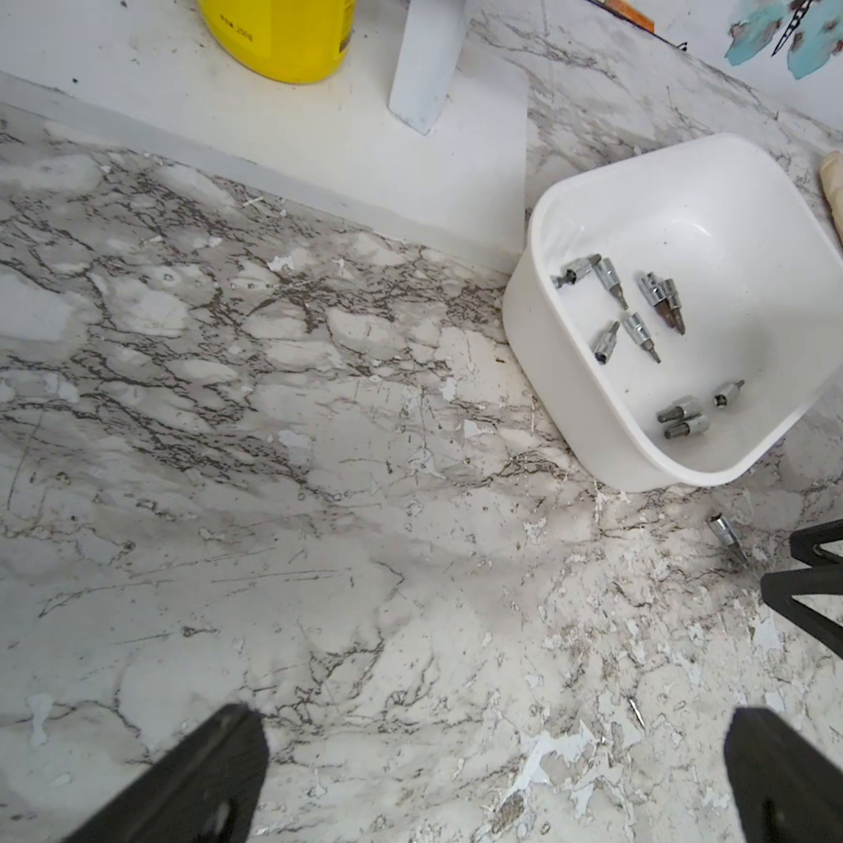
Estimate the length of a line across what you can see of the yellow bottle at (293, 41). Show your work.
Actual size: about 6.1 cm
Opposite edges: (219, 41), (348, 41)
Apparent size = 348 - 219 = 129 px
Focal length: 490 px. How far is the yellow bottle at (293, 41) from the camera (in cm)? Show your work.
Distance = focal length * actual size / apparent size = 490 * 6.1 / 129 = 23.2 cm
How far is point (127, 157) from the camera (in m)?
0.232
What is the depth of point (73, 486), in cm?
18.8
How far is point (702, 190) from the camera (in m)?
0.363
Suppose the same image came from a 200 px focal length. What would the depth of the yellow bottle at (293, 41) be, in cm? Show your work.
Distance = focal length * actual size / apparent size = 200 * 6.1 / 129 = 9.5 cm
